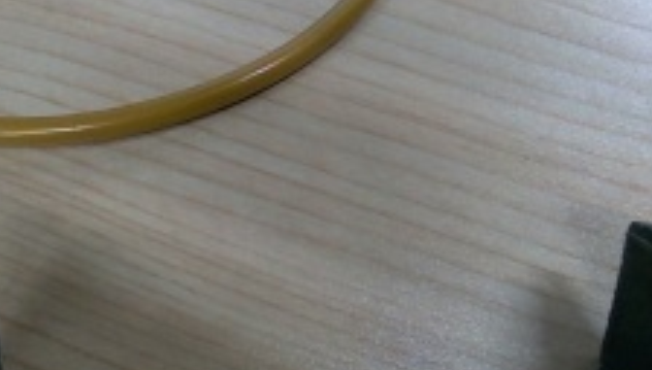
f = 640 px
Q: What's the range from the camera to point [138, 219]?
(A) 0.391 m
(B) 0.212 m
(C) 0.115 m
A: C
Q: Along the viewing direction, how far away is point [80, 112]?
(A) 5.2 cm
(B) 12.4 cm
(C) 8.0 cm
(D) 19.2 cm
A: B
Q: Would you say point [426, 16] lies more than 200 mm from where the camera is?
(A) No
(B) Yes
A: A
